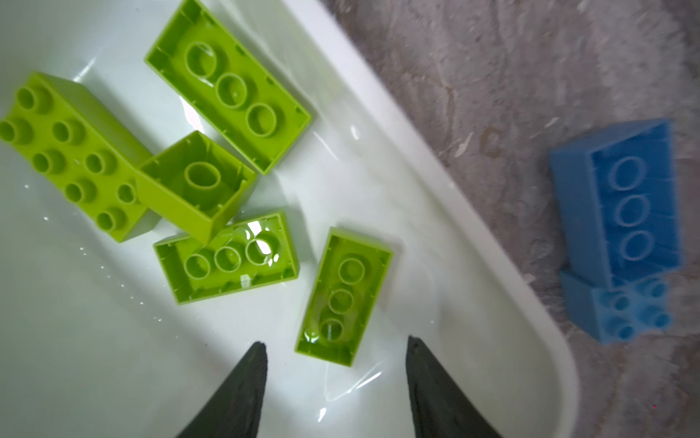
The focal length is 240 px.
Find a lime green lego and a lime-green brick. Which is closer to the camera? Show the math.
Lime green lego: pixel (198, 57), depth ≈ 10.4 cm
Lime-green brick: pixel (356, 260), depth ≈ 12.4 cm
Compare the depths: 10.4 < 12.4
Closer to the camera: lime green lego
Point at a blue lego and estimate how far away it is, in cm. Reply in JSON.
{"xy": [613, 174], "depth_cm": 10.1}
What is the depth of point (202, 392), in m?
0.142
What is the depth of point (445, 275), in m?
0.136
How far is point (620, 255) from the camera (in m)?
0.109
